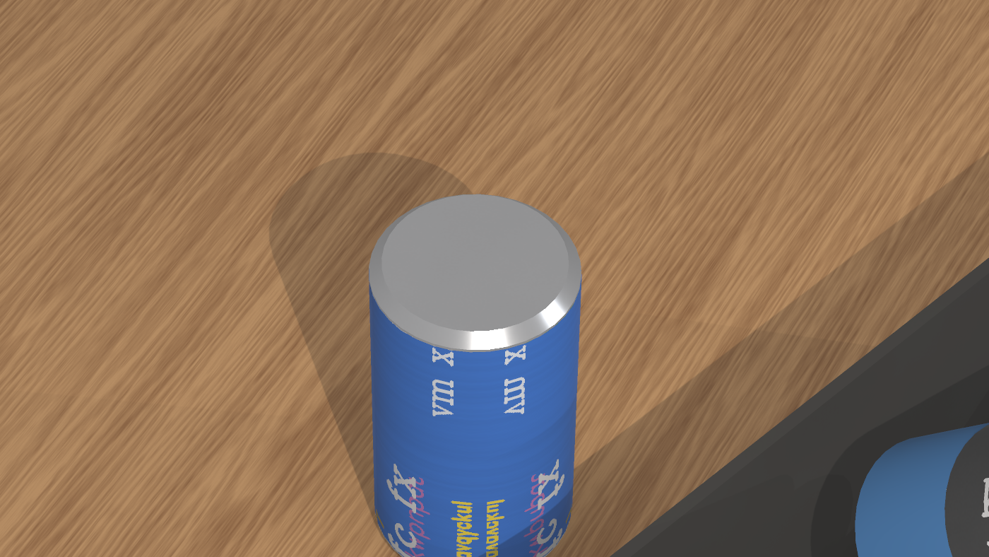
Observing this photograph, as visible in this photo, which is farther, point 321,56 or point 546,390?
point 321,56

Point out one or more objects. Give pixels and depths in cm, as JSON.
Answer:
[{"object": "can", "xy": [474, 378], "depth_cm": 106.2}]

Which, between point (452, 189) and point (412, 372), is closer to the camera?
point (412, 372)

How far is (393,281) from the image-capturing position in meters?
1.066

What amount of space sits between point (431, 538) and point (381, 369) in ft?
0.229

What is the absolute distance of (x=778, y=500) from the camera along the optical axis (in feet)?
3.450

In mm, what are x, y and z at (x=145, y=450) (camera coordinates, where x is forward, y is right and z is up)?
(1178, -118, -58)

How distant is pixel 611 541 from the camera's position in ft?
3.785

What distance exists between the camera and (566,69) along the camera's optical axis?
1.307m

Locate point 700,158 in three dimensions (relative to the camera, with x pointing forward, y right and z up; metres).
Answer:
(1.275, 0.076, 0.044)

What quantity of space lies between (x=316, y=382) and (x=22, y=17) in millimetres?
219

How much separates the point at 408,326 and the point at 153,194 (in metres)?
0.229

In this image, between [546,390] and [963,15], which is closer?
[546,390]

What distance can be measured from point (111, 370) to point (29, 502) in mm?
63

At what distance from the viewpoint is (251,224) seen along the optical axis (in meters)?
1.251

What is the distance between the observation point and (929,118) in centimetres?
129.1

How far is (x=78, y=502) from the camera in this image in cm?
116.2

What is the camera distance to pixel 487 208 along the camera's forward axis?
3.569ft
